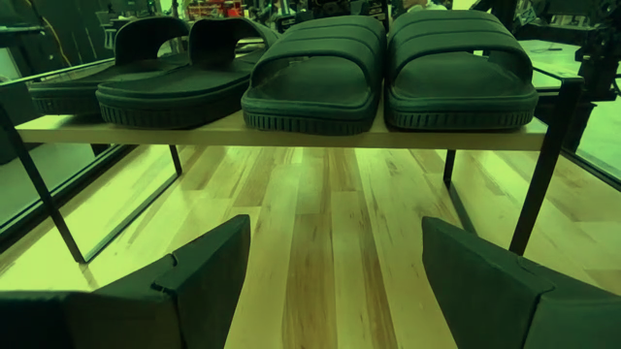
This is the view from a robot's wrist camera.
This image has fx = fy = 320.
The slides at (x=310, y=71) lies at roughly 0.24 m from the camera.
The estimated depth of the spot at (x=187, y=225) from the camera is 0.37 m.
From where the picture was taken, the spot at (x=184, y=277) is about 0.06 m away.
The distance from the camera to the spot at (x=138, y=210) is 0.41 m.
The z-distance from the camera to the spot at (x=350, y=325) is 0.25 m.
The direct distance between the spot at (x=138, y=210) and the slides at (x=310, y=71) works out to 0.31 m.
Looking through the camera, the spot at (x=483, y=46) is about 0.20 m away.
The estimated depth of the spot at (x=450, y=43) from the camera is 0.20 m.
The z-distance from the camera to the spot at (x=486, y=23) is 0.22 m.
